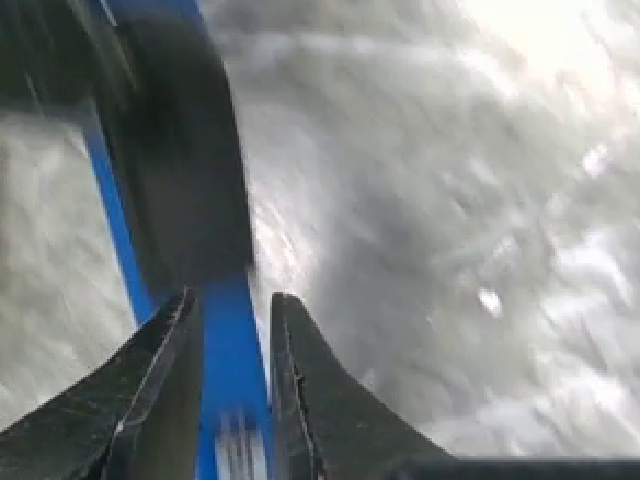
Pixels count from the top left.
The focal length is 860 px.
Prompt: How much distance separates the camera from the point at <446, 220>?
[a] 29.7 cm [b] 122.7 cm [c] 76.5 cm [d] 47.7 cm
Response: [a] 29.7 cm

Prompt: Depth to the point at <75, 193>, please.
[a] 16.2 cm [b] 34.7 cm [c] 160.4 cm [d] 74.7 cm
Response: [b] 34.7 cm

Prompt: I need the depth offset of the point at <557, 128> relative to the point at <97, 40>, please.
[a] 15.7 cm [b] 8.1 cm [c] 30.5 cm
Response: [b] 8.1 cm

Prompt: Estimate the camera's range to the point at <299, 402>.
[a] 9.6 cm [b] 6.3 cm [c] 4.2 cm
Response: [a] 9.6 cm

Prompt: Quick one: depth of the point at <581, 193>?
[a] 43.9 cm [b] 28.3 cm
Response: [b] 28.3 cm

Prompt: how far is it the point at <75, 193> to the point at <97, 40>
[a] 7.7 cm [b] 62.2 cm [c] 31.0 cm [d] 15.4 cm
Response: [d] 15.4 cm

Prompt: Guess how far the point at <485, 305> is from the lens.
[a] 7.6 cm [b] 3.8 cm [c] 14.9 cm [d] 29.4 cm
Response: [d] 29.4 cm

